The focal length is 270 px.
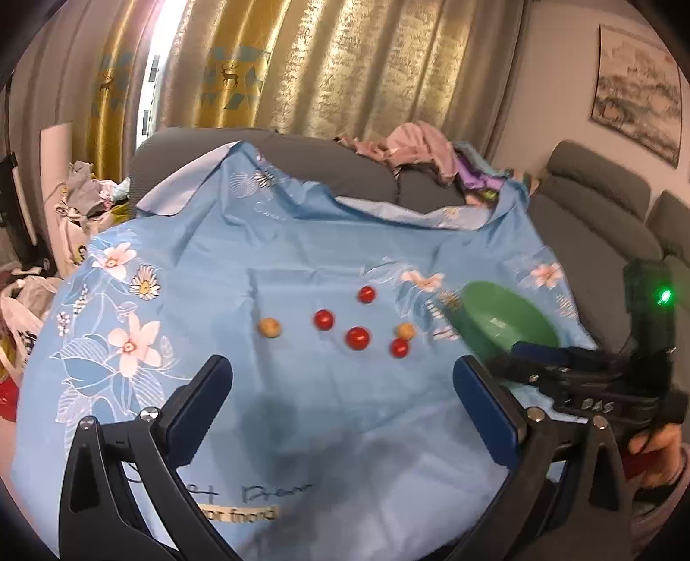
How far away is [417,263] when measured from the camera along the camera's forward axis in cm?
58.9

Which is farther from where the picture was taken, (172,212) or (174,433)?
(172,212)

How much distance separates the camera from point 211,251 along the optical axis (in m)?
0.426

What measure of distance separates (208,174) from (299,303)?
41.3 centimetres

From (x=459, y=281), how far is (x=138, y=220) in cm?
76.2

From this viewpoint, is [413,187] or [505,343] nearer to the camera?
[505,343]

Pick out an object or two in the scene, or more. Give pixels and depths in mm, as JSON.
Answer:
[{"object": "bowl", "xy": [509, 319], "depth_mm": 441}]

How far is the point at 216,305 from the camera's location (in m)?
0.315

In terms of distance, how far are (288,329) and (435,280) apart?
29.8 centimetres

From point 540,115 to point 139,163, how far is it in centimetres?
189.4

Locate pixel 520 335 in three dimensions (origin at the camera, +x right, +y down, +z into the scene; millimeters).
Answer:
(337, 104, 424)

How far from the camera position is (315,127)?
990 mm

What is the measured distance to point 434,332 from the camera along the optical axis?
14.80 inches

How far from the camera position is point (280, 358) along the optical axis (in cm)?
29.8

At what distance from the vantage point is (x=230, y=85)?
718 millimetres

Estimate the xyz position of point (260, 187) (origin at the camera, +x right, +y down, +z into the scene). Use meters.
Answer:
(-0.211, -0.235, 0.600)

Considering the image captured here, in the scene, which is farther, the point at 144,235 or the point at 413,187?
the point at 413,187

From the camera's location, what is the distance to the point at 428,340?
1.245 ft
